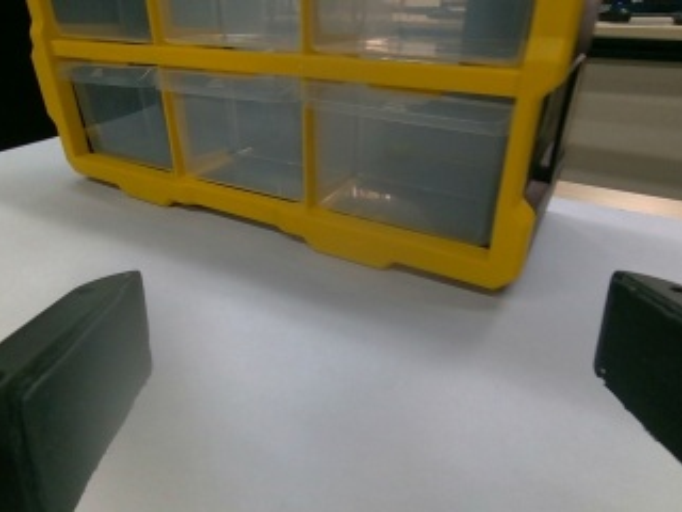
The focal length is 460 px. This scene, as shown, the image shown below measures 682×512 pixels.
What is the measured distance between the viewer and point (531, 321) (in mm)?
242

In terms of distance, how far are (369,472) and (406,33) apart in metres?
0.20

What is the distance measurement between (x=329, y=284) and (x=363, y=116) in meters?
0.10

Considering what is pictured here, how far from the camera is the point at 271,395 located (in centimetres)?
19.8

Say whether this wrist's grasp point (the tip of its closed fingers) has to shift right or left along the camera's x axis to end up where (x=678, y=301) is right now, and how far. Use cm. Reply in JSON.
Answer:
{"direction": "right", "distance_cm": 5.0}

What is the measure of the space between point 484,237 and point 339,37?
0.14m

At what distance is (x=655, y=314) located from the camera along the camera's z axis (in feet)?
0.26

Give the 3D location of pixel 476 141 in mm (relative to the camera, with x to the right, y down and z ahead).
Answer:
(69, -58, 238)

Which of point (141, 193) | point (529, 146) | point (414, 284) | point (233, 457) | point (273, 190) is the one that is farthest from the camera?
point (141, 193)

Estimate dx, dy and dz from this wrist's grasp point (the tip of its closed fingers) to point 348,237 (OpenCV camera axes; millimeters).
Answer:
(-2, -18, 173)

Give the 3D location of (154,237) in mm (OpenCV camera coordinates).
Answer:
(-130, -13, 319)

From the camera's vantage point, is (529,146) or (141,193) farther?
(141,193)

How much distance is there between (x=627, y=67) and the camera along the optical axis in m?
1.19

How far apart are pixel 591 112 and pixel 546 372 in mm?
1298

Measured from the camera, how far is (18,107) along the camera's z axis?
81.6 cm

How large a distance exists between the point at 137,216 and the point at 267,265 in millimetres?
130

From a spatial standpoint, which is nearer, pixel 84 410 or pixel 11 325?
pixel 84 410

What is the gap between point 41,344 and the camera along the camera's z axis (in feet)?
0.21

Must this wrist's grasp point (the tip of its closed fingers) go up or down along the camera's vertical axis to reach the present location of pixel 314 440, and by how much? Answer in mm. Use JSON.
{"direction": "down", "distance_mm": 65}

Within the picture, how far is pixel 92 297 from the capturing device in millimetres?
78

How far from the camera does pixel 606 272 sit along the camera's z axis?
28.3 centimetres

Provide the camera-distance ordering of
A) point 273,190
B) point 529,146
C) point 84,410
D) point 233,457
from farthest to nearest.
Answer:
point 273,190, point 529,146, point 233,457, point 84,410

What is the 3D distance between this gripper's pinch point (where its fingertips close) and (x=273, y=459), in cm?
9.5

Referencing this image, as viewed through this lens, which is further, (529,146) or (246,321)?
(246,321)

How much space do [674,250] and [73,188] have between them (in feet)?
1.53

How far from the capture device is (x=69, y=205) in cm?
36.7

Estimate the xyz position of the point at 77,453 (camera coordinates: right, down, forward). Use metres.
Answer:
(-0.039, 0.029, 0.067)
